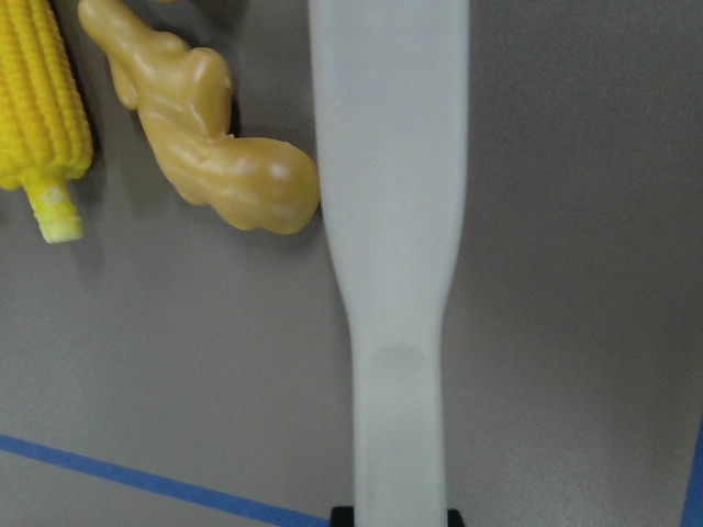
1. Quick one: depth of the point at (230, 433)? Reply in plain English.
About 251 millimetres.
2. If you stretched a string from the point at (230, 433) straight to the point at (63, 244), how long would it be? Reply in plain English.
I'd say 132 millimetres.
3. Need depth of the point at (101, 345) from the camera. Reply in plain English.
Roughly 268 millimetres.
4. Give me the range from the camera to the point at (44, 417). Reply in plain English.
287 millimetres, roughly.
5. Please report the distance between the lens and the point at (131, 430). Reply in plain English.
Its depth is about 269 millimetres.
6. I'd like the distance from the camera to the point at (243, 154). Reply in plain English.
I'd say 199 millimetres.
7. How far off is the point at (63, 244) from whoever took this picture? Reply in plain English.
Looks like 266 millimetres.
